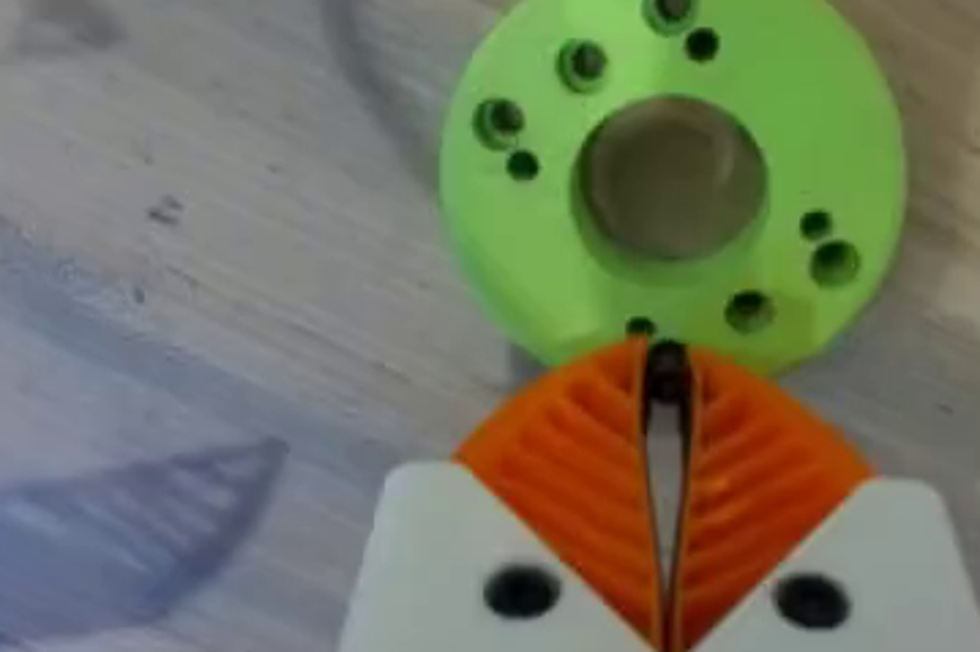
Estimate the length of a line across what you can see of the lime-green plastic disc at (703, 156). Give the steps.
Actual size ≈ 8.8 cm
Endpoints: (443, 147), (904, 164)
Size in pixels = √((904 − 443)² + (164 − 147)²) = 461 px
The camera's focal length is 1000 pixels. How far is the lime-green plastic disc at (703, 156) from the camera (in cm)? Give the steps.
Distance = focal length × actual size ÷ size in pixels = 1000 × 8.8 ÷ 461 = 19.1 cm
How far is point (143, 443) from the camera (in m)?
0.235
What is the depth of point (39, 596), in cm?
25.3
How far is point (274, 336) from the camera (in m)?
0.224
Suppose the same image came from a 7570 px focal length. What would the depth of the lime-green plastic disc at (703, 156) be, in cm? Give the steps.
Distance = focal length × actual size ÷ size in pixels = 7570 × 8.8 ÷ 461 = 144.5 cm
